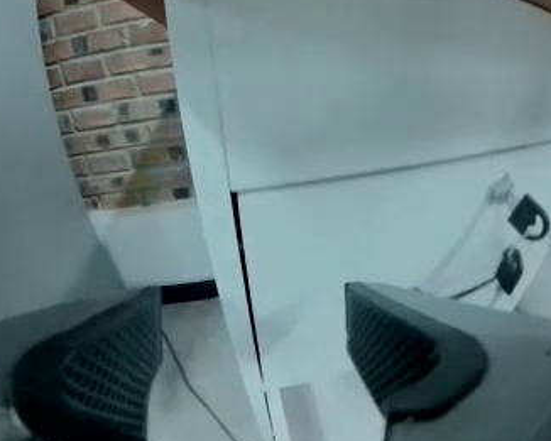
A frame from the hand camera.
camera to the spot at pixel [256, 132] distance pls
76 mm
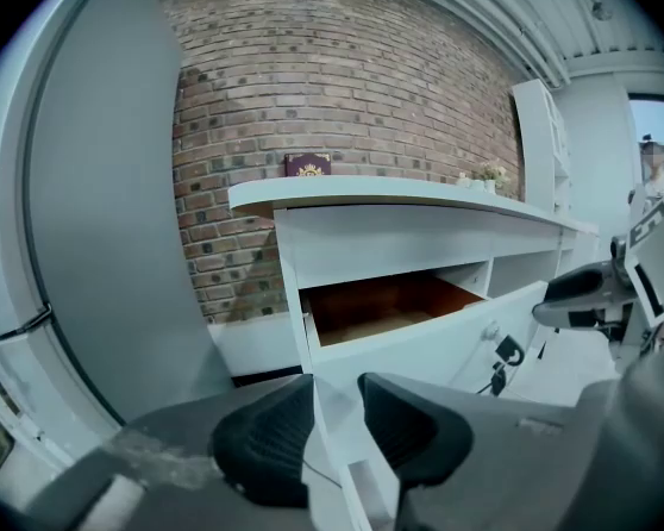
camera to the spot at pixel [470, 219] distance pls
205 mm
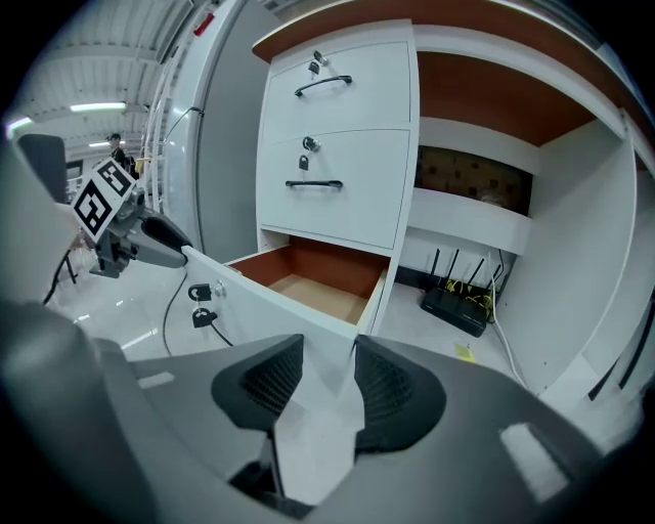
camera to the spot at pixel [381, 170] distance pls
196 mm
